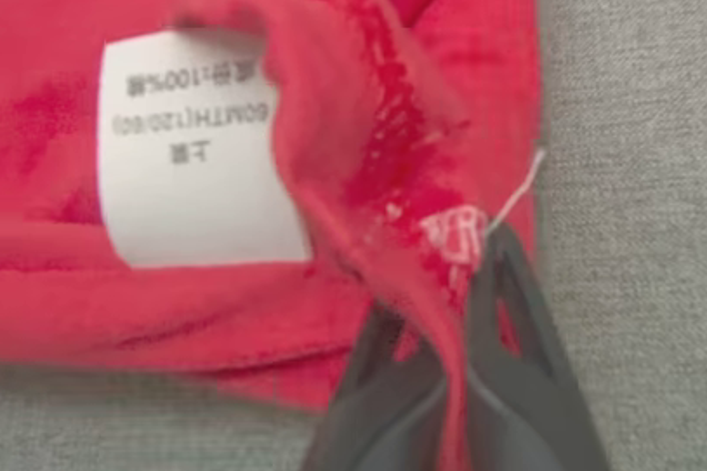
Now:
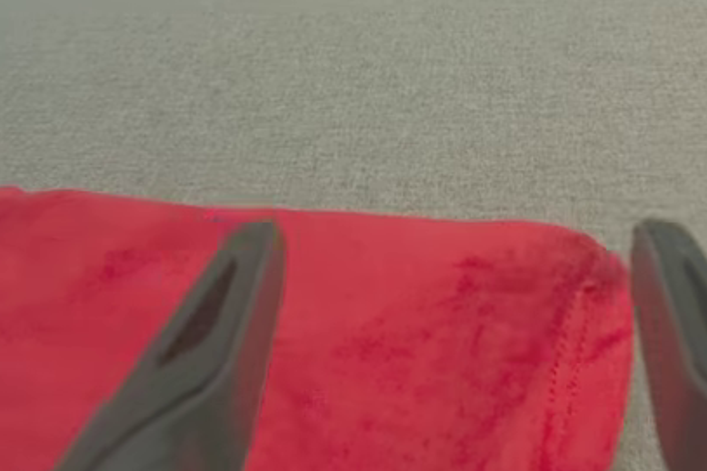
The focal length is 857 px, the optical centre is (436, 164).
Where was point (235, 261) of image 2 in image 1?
moved
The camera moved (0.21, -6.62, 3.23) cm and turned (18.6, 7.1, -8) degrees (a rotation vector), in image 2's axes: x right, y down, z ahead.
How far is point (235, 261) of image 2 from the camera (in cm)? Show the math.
In image 1: it moved, so can't triangulate
Depth by eye ≈ 9.7 cm
